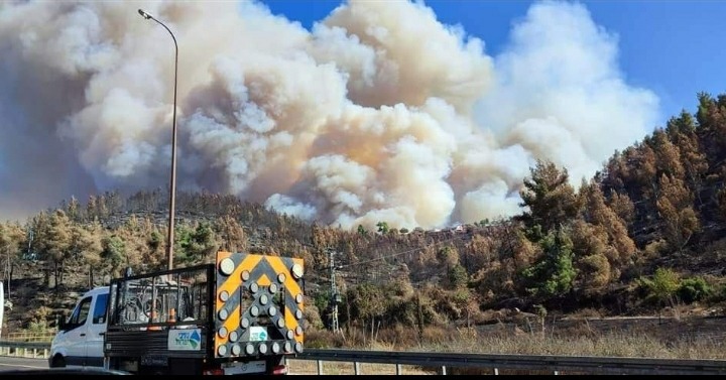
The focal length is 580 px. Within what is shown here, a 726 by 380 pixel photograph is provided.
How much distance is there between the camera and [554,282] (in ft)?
171

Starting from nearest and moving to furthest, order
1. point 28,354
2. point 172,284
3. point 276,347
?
point 276,347, point 172,284, point 28,354

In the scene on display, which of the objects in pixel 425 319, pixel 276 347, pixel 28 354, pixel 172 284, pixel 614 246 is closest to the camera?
pixel 276 347

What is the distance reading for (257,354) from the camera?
1065 cm

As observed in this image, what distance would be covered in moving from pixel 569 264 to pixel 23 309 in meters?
70.0

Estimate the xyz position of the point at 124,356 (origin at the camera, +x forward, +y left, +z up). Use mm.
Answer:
(11805, 4833, -3372)

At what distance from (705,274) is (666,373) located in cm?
5457

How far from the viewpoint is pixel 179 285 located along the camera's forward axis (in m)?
12.3

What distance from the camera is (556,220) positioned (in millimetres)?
64000

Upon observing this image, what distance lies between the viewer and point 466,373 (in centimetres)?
1498

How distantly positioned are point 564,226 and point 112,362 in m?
57.7

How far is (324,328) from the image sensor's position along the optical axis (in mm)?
49000

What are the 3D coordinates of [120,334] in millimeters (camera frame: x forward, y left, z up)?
(11992, 4993, -2969)

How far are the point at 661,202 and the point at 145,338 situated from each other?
8037 cm

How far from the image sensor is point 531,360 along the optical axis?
41.4ft

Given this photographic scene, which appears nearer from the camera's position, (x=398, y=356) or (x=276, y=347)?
(x=276, y=347)

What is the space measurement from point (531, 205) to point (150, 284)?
56810 mm

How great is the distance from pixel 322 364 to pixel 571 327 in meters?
28.2

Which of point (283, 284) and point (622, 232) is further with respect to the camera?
point (622, 232)

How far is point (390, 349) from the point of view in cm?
2181

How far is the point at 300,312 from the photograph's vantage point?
11516mm

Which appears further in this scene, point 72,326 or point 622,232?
point 622,232

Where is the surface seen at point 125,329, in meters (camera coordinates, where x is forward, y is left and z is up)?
(12.09, 4.93, -2.89)
